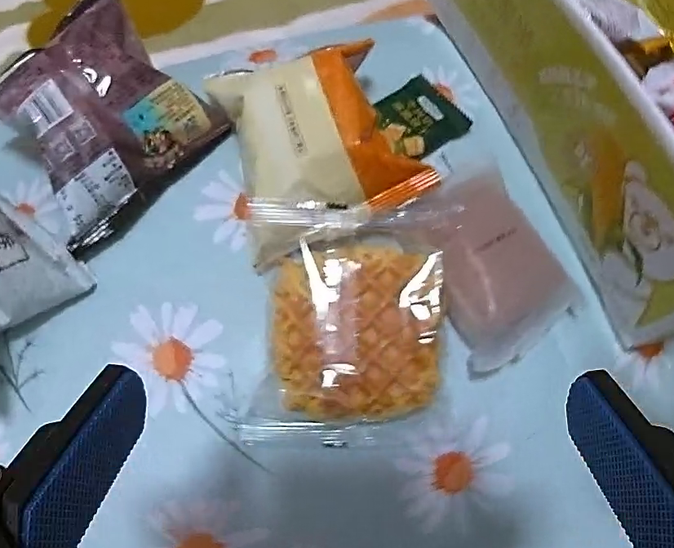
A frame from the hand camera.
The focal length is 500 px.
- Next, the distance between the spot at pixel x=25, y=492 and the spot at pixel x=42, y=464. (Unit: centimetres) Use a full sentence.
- The segment joining the spot at pixel x=25, y=492 and the spot at pixel x=42, y=464 has a length of 0.8 cm.
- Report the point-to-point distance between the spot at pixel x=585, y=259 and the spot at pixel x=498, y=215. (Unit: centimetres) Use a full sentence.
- The spot at pixel x=498, y=215 lies at a distance from the spot at pixel x=585, y=259 of about 7.8 cm.
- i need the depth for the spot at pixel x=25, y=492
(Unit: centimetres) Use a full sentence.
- The spot at pixel x=25, y=492 is at a depth of 6.5 cm.
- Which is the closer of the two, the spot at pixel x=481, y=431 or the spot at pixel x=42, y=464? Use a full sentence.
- The spot at pixel x=481, y=431 and the spot at pixel x=42, y=464 differ in depth, and the closer of them is the spot at pixel x=42, y=464.
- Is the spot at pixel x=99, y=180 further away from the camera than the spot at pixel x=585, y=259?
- no
